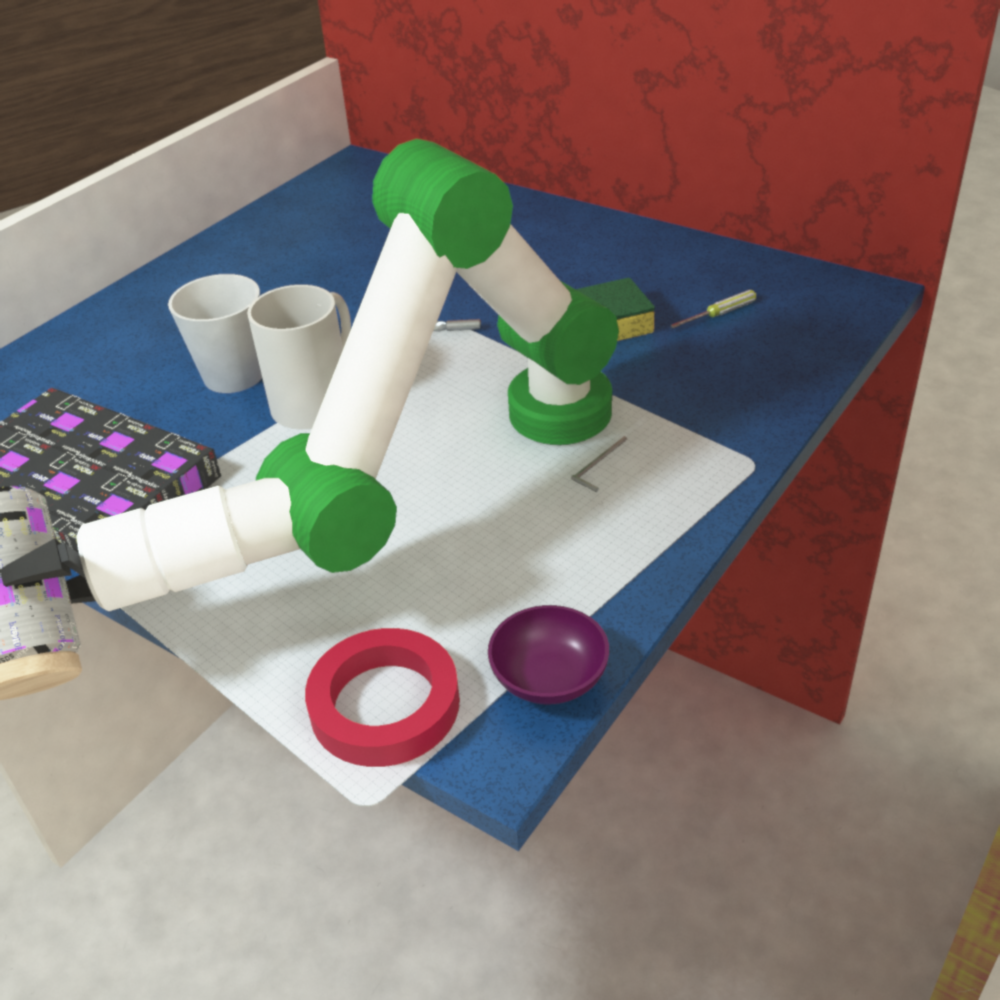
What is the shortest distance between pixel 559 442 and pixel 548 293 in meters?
0.156

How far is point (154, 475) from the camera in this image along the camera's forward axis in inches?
40.42

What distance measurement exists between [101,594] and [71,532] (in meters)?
0.180

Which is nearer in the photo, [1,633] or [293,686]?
[1,633]

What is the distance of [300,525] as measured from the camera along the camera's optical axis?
82.8 cm

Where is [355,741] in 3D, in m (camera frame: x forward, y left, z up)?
(0.800, 0.102, -0.170)

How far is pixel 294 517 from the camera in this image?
2.732 feet

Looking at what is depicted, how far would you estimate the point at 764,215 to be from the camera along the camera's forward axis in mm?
1327

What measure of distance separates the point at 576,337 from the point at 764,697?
98.9 cm

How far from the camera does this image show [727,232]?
136.9 cm

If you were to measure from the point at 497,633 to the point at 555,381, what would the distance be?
0.290 metres

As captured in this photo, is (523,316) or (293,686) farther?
(523,316)

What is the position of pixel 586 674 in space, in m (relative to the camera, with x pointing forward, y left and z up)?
(0.856, -0.065, -0.132)

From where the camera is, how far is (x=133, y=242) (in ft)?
4.535

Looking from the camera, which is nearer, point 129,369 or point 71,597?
point 71,597

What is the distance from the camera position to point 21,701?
58.25 inches

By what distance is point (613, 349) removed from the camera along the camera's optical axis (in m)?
1.048
